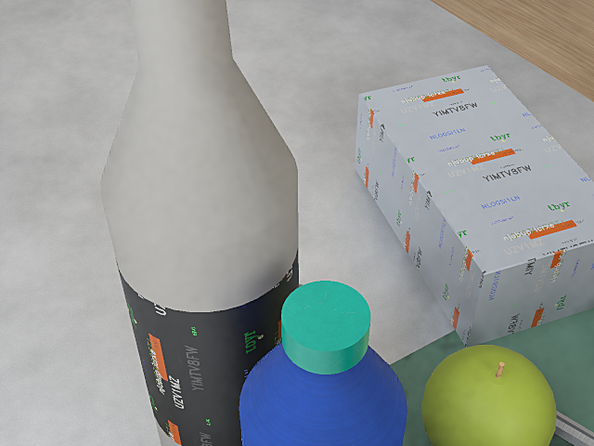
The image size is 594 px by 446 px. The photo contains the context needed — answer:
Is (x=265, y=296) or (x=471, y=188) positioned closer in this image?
(x=265, y=296)

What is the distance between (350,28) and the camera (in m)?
0.728

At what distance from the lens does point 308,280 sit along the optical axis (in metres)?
0.520

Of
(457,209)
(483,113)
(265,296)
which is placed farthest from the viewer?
(483,113)

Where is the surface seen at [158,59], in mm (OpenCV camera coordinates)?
(-44, -52, 258)

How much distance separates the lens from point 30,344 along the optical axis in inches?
19.12

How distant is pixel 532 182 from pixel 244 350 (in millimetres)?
233

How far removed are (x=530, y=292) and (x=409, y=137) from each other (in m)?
0.123

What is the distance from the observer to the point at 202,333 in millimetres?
321

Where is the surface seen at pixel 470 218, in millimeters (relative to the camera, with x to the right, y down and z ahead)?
(99, -2, 463)

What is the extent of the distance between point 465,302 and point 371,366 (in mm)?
191

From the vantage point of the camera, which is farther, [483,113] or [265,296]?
[483,113]

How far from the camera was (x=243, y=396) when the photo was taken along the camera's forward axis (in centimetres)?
31.0

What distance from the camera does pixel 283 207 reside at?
11.77 inches

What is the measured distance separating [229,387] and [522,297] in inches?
7.76

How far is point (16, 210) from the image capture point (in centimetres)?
56.6

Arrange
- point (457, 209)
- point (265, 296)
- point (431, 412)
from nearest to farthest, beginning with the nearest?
point (265, 296)
point (431, 412)
point (457, 209)

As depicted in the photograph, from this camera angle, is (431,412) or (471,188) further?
(471,188)

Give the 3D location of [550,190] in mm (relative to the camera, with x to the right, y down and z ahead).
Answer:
(150, -19, 479)

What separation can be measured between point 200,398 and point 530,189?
0.787 ft

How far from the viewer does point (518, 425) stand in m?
0.384

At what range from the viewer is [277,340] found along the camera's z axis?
1.139 ft

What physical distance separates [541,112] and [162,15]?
0.459 meters
